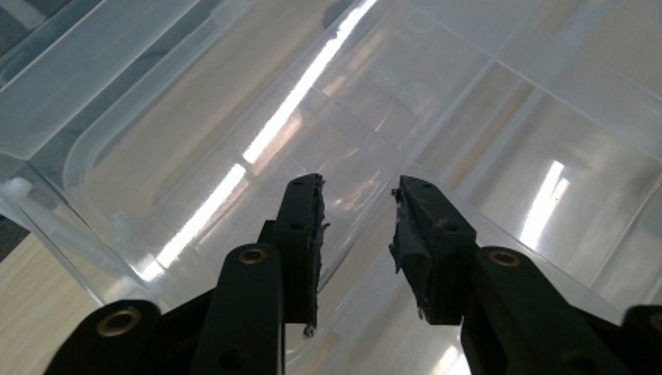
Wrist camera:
- proximity winner pixel (x=153, y=142) vs pixel (x=164, y=358): pixel (x=164, y=358)
- pixel (x=194, y=167) depth value (inches): 11.1
- pixel (x=131, y=158) depth value (inches): 11.3
- lens-to-pixel (x=108, y=192) distance (inches): 11.0
- pixel (x=330, y=208) camera range (inches): 10.5
- measured distance pixel (x=131, y=158) to pixel (x=164, y=358) (inches): 10.7
- pixel (x=191, y=141) z-depth (inches): 11.4
